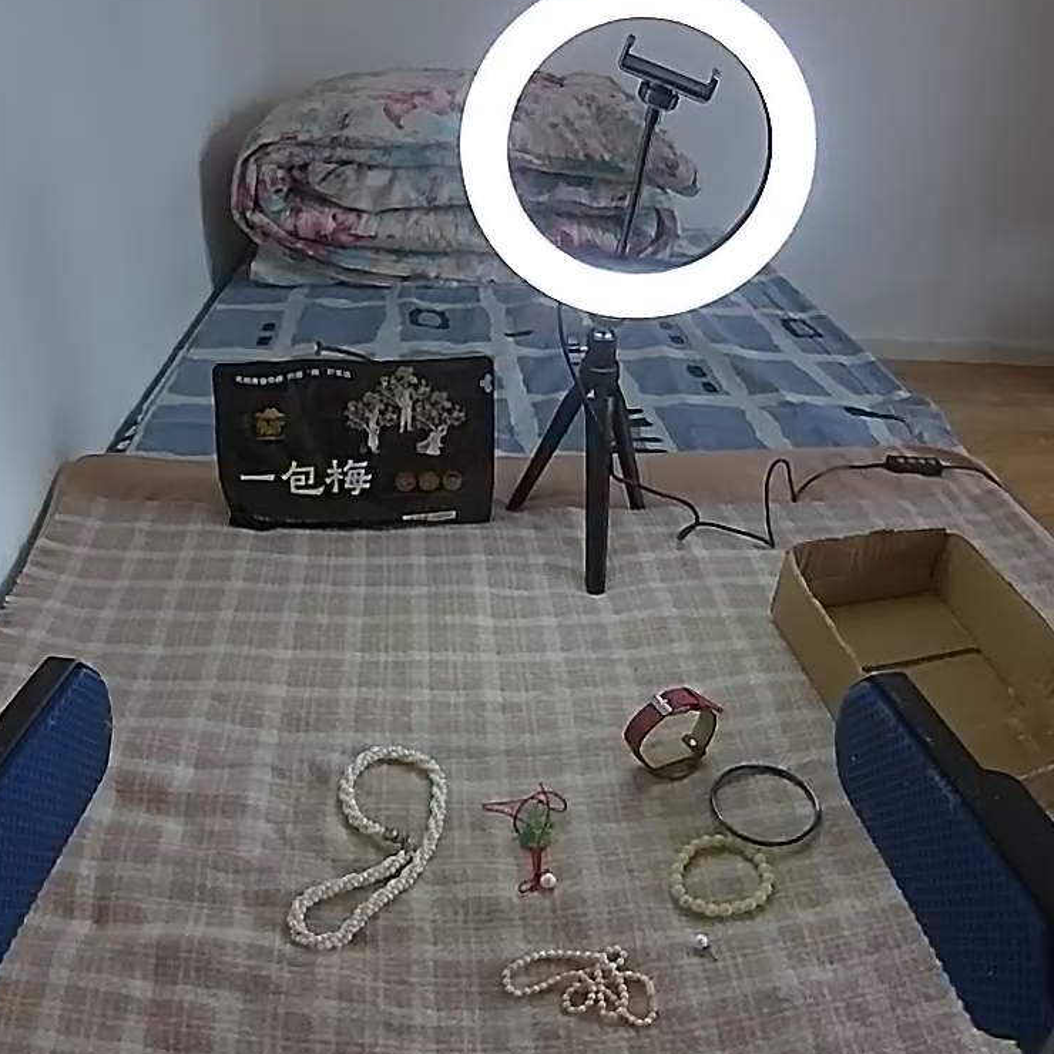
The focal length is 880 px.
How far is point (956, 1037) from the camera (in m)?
0.32
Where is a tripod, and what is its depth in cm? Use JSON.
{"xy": [663, 84], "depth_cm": 56.8}
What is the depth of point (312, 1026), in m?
0.35
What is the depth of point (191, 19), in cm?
115.1
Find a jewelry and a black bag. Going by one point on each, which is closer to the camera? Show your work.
Jewelry: at (393, 869), depth ~ 44.5 cm
Black bag: at (315, 439), depth ~ 73.5 cm
Comparison: 44.5 < 73.5
Answer: jewelry
